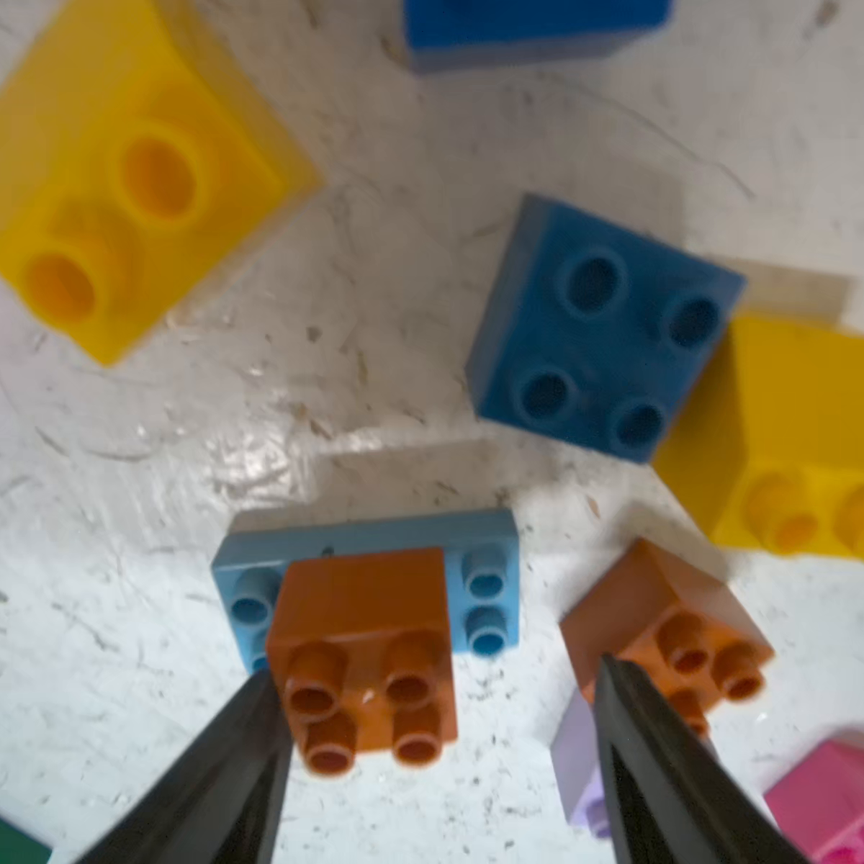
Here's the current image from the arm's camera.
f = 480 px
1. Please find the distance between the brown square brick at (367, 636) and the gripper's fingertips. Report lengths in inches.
1
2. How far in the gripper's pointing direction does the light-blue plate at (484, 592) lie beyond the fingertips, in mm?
14
